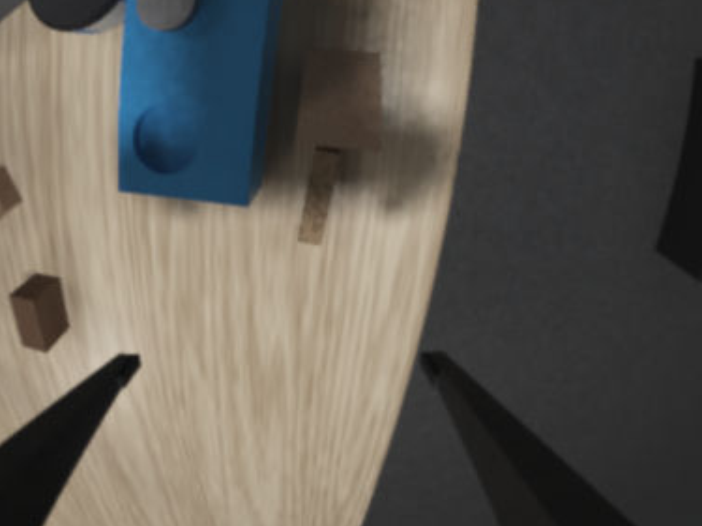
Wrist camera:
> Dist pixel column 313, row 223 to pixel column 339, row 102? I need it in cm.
around 7.6 cm
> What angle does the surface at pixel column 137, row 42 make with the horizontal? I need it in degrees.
around 0°
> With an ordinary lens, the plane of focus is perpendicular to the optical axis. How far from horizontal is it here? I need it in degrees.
around 25°
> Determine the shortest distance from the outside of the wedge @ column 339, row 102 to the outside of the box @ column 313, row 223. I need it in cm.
around 0.7 cm
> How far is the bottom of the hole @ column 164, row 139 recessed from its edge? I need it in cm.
around 0.9 cm
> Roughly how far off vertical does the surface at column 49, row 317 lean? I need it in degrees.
around 0°
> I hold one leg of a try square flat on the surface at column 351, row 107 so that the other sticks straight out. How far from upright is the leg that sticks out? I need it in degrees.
around 42°
